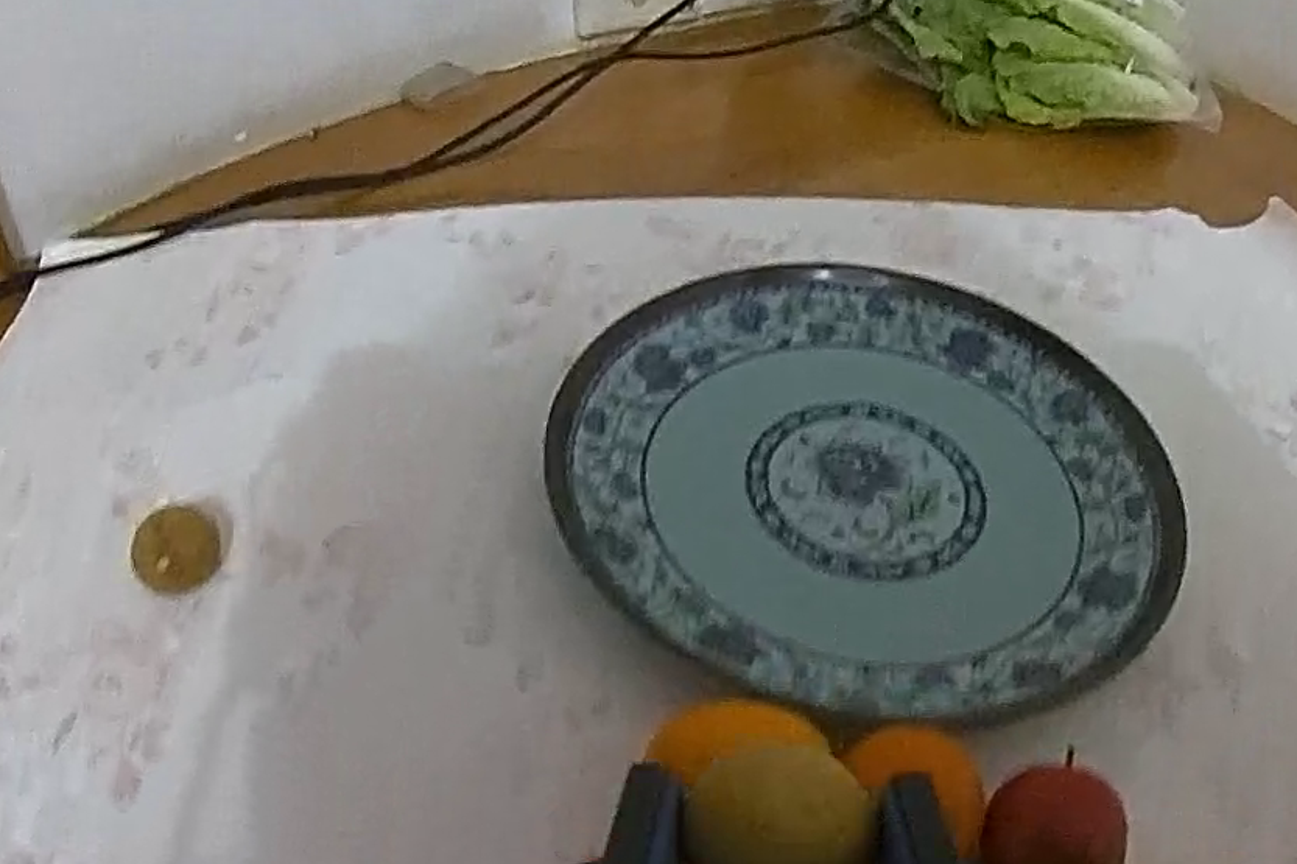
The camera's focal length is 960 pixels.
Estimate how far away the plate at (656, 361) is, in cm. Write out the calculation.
True size ≈ 17.4 cm
Opposite edges: (558, 385), (1173, 605)
Apparent size = √((1173 − 558)² + (605 − 385)²) = 653 px
Depth = focal length × true size / apparent size = 960 × 17.4 / 653 = 25.6 cm
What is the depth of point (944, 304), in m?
0.307
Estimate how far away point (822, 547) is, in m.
0.247
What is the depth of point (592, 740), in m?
0.208
